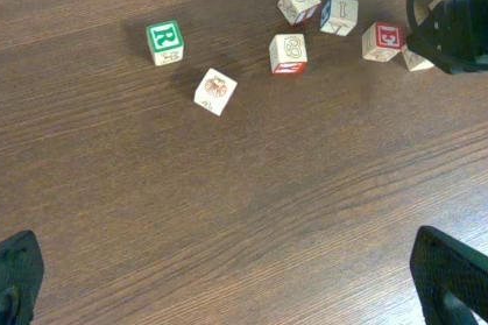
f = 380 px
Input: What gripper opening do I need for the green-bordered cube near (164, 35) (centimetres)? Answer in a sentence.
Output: I'd estimate 3.2 centimetres.
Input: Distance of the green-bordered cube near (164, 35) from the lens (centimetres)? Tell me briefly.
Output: 36.7 centimetres from the camera.
